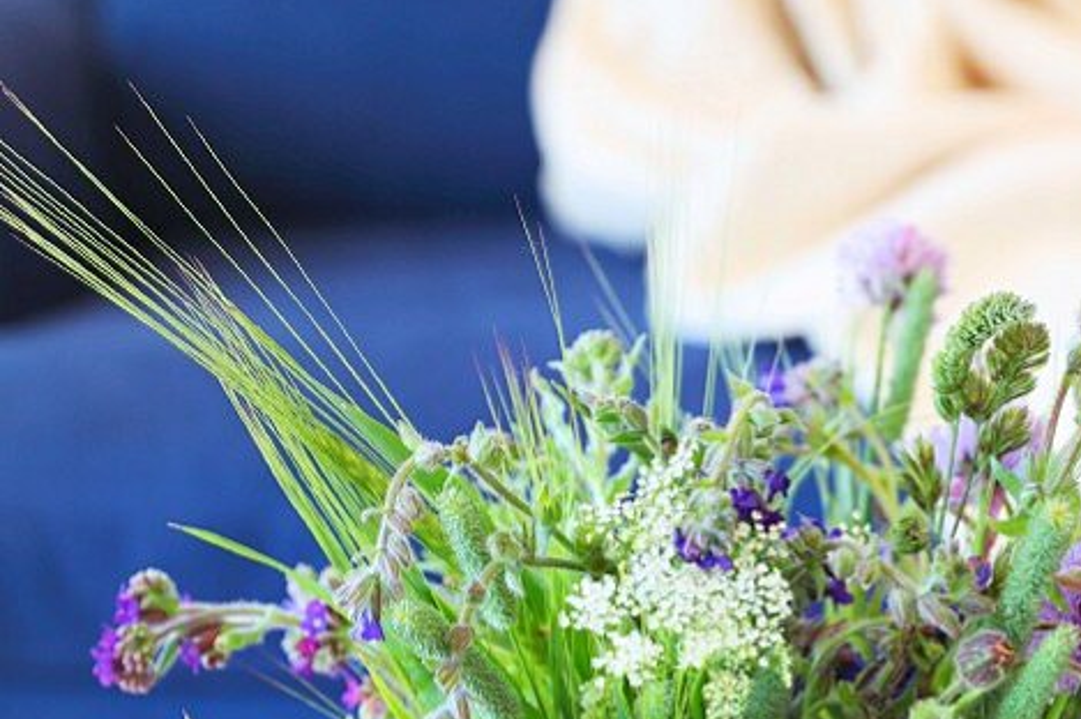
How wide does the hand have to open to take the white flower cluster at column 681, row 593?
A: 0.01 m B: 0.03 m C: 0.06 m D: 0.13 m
C
